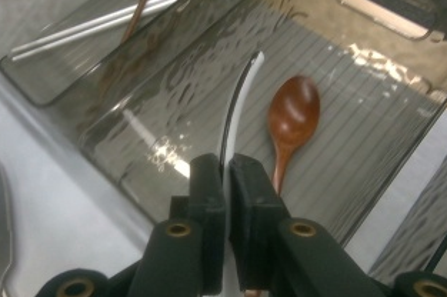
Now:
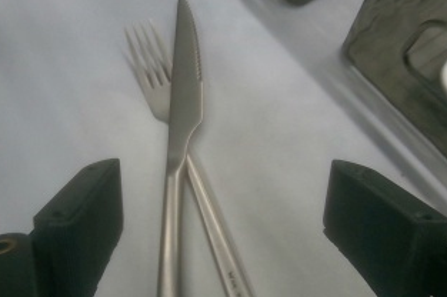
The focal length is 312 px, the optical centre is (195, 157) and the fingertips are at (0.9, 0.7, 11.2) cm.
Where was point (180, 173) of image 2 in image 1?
out of view
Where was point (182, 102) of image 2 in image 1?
out of view
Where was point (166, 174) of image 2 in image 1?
out of view
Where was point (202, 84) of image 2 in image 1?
[11, 233]
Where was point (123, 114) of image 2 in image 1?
out of view
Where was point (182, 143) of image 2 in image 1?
out of view
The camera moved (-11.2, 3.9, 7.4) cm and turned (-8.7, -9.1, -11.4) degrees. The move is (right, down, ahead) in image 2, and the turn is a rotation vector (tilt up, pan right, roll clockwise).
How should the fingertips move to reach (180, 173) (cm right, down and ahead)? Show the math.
Match in image 1: out of view, so can't triangulate
Depth ≈ 17.6 cm
Right of the camera = (x - centre x) · depth / focal length = (180 - 195) · 17.6 / 312 = -0.8 cm
Down from the camera = (y - centre y) · depth / focal length = (173 - 157) · 17.6 / 312 = 0.9 cm
From the fingertips = (right, down, depth) - fingertips = (-0.8, 0.9, 17.6) - (0.9, 0.7, 11.2) = (-1.7, 0.2, 6.4) cm
Between the fingers? no
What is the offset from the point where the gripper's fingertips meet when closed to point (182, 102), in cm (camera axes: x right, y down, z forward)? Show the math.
Match in image 1: out of view, so can't triangulate
Depth ≈ 18.8 cm
Right of the camera = (x - centre x) · depth / focal length = (182 - 195) · 18.8 / 312 = -0.8 cm
Down from the camera = (y - centre y) · depth / focal length = (102 - 157) · 18.8 / 312 = -3.3 cm
From the fingertips = (right, down, depth) - fingertips = (-0.8, -3.3, 18.8) - (0.9, 0.7, 11.2) = (-1.7, -4.0, 7.6) cm
Between the fingers? no
